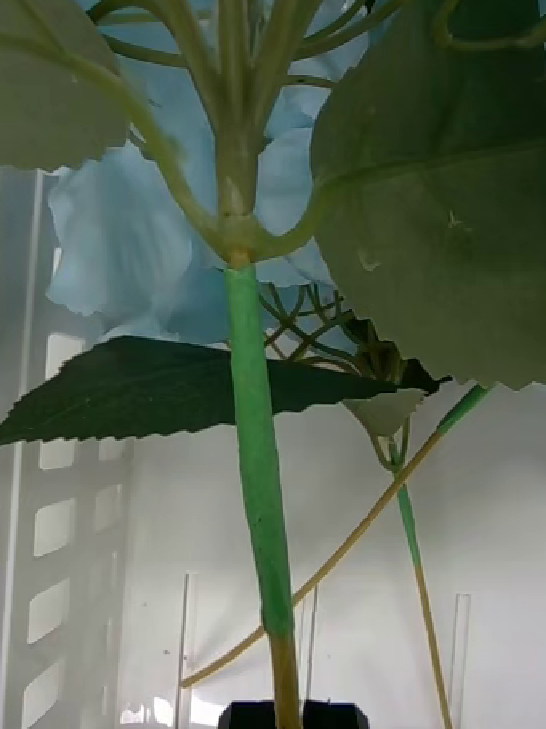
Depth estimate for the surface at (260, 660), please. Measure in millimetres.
Estimated at 248 millimetres.
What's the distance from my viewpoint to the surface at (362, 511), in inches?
It's 9.9 inches away.
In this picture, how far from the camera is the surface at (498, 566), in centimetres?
24.5 centimetres.
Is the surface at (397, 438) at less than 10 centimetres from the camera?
No
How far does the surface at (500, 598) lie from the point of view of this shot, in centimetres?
Estimated at 24.4 centimetres.
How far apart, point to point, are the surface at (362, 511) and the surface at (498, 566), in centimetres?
They're about 5.9 centimetres apart.
